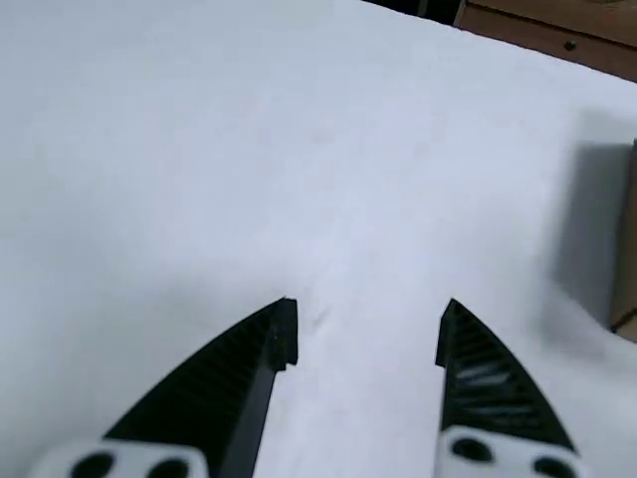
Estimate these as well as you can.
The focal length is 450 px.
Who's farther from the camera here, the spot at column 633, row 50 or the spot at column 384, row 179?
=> the spot at column 633, row 50
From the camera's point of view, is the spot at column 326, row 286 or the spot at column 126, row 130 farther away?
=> the spot at column 126, row 130
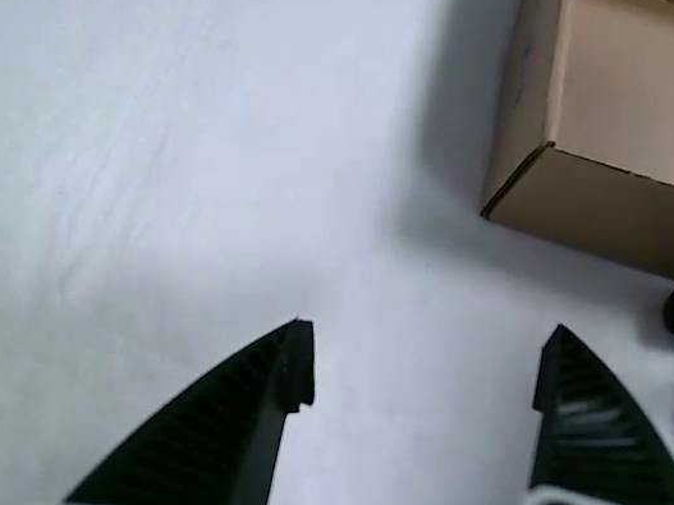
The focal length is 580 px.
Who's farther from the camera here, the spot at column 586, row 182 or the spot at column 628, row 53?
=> the spot at column 628, row 53
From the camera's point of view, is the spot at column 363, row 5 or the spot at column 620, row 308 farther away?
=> the spot at column 363, row 5
